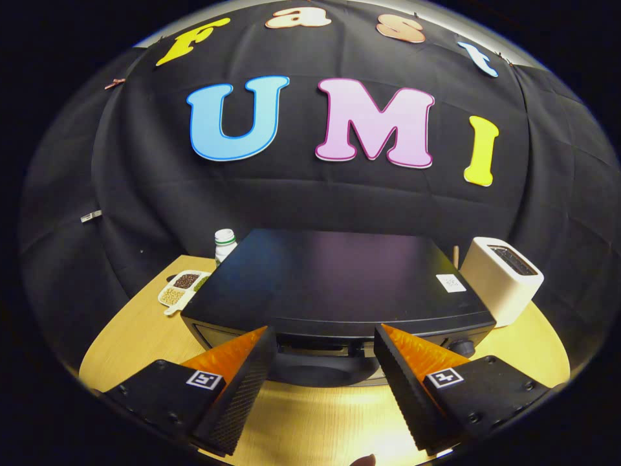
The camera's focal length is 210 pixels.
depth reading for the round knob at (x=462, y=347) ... 152 mm
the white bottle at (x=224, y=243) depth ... 403 mm
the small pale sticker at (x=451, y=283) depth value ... 218 mm
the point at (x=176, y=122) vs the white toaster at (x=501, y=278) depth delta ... 206 mm
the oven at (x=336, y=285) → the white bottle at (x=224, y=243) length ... 268 mm
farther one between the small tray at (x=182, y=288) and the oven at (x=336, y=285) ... The small tray
